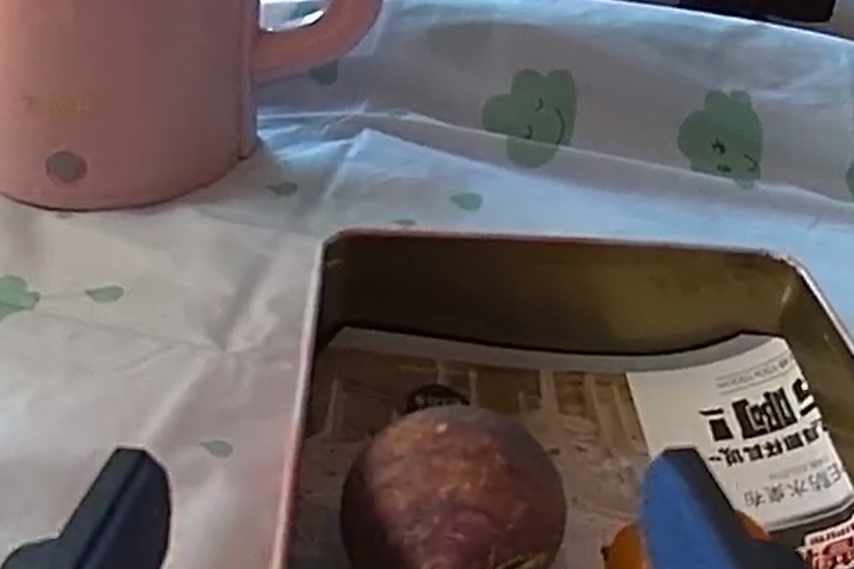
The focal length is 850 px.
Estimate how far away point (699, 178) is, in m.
0.381
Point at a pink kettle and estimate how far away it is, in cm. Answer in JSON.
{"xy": [114, 49], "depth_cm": 31.0}
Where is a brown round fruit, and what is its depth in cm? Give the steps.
Location: (453, 500)
Endpoints: (340, 512), (565, 512)
Apparent size = 565 - 340 = 225 px
Real size ≈ 4.7 cm
Depth = focal length × real size / apparent size = 850 × 4.7 / 225 = 17.8 cm
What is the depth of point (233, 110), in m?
0.363
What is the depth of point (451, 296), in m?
0.258
